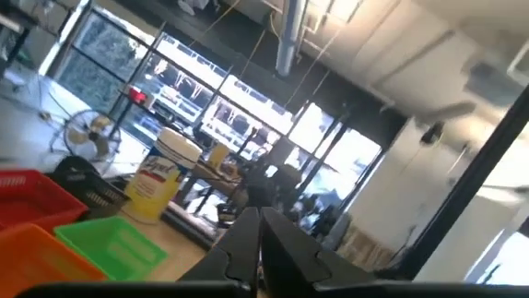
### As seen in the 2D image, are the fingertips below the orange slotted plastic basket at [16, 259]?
no

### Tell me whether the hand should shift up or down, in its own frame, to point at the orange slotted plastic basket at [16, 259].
down

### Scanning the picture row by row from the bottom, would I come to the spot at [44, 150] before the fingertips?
no

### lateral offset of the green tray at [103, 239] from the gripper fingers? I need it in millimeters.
left by 226

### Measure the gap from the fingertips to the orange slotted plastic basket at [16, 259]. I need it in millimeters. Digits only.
356

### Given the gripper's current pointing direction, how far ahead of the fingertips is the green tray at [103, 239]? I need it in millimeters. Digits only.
316

